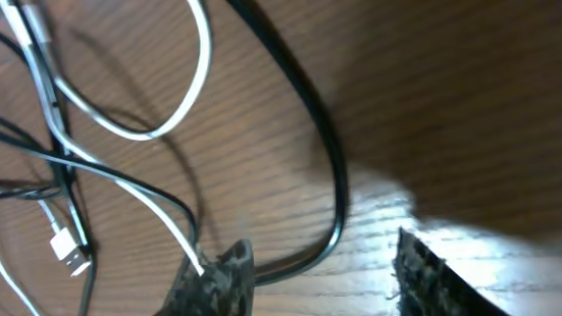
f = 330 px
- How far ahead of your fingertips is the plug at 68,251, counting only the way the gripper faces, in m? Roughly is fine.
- The plug at 68,251: 0.08 meters.
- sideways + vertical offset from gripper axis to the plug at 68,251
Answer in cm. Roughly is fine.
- Shift 15 centimeters left and 6 centimeters down.
